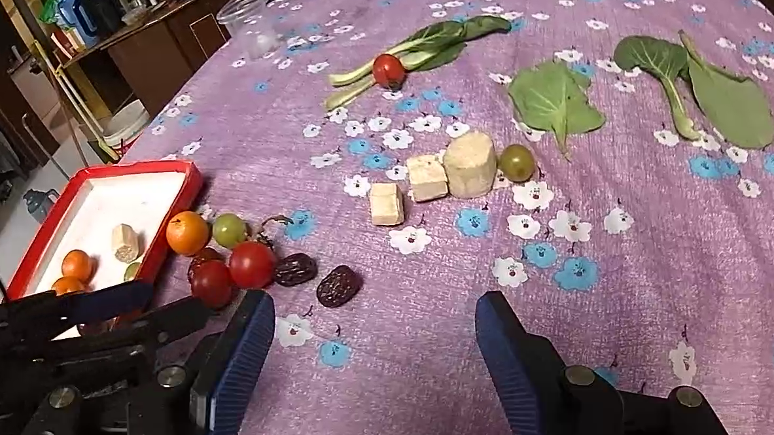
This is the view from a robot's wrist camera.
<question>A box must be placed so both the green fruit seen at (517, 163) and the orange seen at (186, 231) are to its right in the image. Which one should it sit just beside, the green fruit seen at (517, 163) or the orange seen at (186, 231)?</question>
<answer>the orange</answer>
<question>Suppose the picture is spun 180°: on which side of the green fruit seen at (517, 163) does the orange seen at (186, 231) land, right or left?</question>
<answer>right</answer>
